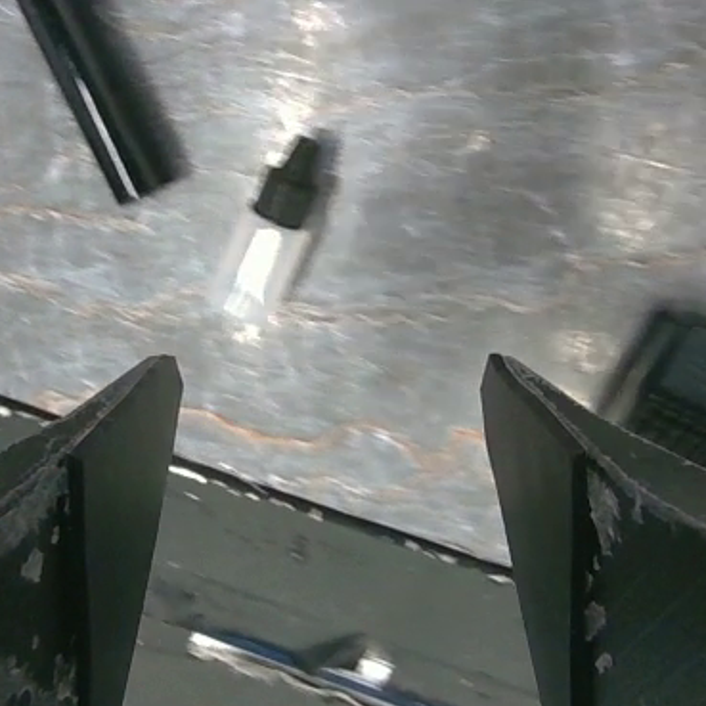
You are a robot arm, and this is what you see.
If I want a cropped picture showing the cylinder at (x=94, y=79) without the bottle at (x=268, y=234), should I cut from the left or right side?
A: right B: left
A: right
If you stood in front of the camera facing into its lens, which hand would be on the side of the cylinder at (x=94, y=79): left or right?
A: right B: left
A: right
